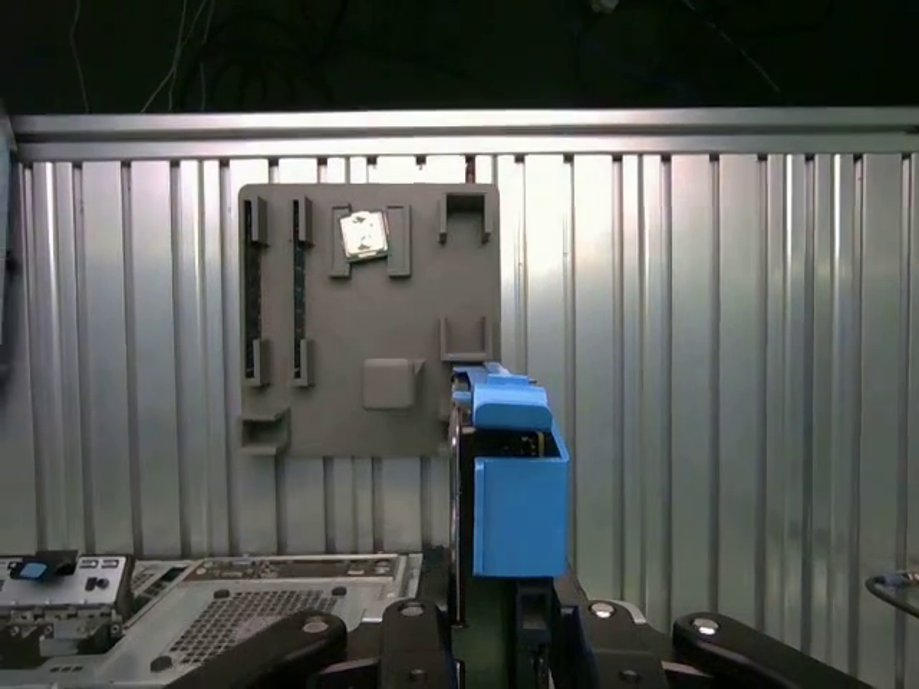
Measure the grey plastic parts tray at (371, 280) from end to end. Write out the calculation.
Real span ≈ 21.2 cm
Edge pixels: (369, 185), (369, 454)
Span in pixels = 454 − 185 = 269 px
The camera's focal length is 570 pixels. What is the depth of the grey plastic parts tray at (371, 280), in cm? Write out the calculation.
Distance = focal length × real span / span in pixels = 570 × 21.2 / 269 = 44.9 cm
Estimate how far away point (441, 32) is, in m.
1.240
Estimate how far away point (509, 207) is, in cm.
45.7
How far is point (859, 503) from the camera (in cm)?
46.7
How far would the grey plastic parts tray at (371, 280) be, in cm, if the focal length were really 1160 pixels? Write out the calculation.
Distance = focal length × real span / span in pixels = 1160 × 21.2 / 269 = 91.4 cm
